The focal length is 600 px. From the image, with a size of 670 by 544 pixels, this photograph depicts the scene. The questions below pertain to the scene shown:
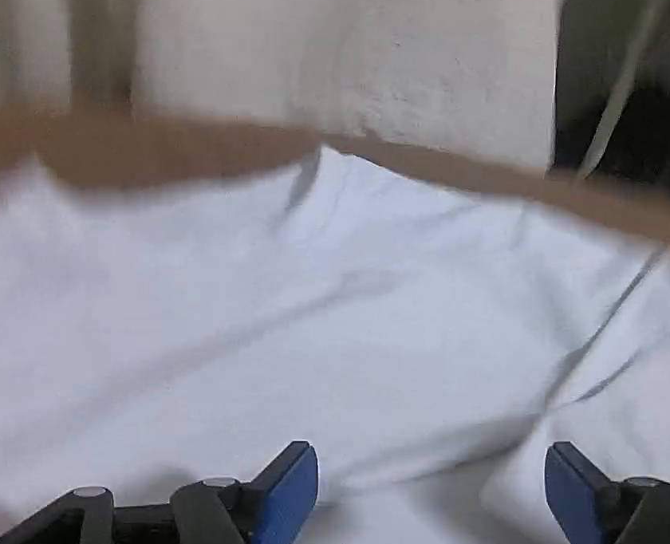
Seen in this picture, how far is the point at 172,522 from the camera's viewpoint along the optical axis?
0.304 feet

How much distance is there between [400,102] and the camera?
606 millimetres

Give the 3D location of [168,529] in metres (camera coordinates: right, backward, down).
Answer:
(-0.029, -0.092, 0.042)

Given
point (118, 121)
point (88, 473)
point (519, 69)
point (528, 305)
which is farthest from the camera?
point (519, 69)

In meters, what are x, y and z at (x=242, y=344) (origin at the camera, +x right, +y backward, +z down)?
(-0.039, -0.250, 0.030)

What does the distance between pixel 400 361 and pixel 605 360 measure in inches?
3.93

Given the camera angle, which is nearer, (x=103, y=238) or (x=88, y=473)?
(x=88, y=473)

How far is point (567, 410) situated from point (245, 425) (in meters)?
0.132

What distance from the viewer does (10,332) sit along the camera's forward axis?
24.0cm

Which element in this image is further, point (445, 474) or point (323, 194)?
point (323, 194)

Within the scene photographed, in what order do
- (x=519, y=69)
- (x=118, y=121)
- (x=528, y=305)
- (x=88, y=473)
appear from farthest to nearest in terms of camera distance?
(x=519, y=69) > (x=118, y=121) > (x=528, y=305) > (x=88, y=473)

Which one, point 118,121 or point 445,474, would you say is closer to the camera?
point 445,474

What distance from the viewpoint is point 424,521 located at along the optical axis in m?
0.195

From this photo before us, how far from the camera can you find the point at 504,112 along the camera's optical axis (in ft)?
2.035

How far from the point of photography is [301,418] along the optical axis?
8.89 inches

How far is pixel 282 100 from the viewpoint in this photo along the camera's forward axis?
0.586m

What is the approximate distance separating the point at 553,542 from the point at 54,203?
285mm

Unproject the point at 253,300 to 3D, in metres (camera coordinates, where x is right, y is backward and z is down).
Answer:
(-0.037, -0.269, 0.012)

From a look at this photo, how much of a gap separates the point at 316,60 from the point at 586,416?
0.448 meters

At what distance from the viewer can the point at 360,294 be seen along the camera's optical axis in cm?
27.6

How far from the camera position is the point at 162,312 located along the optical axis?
257 millimetres

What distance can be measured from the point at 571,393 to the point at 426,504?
0.286 ft

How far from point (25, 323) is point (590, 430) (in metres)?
0.250
